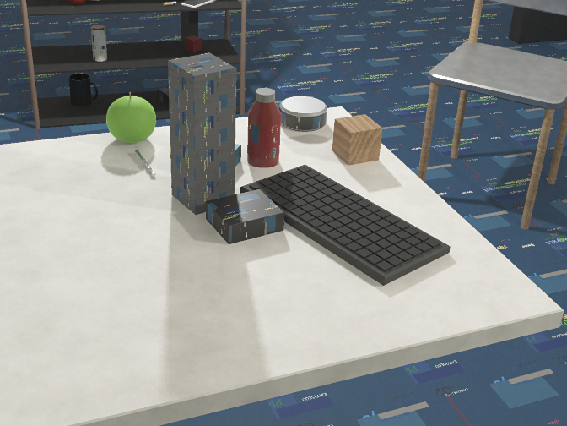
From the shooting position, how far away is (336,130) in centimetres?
137.7

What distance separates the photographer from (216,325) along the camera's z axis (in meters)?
0.983

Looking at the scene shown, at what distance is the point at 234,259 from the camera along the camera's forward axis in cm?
110.5

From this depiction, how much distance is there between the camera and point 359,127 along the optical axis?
1.350 metres

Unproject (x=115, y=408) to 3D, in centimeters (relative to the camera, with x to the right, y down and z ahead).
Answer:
(-17.2, 19.9, 86.0)

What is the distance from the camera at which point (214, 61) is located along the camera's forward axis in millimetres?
1148

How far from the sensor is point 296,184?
4.127 ft

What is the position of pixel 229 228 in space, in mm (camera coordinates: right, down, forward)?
(-73, 21, 1124)

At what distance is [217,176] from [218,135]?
6.3 cm

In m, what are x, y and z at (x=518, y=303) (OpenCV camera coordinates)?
(0.297, 0.114, 1.046)

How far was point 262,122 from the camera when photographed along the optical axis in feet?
4.258

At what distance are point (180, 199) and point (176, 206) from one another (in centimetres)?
1.4

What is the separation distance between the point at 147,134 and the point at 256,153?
7.45 inches

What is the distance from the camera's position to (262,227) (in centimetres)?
115.2

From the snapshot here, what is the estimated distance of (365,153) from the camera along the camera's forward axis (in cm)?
136.2

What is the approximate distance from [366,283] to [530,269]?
1.627 m

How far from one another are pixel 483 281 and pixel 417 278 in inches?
3.41

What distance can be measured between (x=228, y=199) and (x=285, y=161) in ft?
0.669
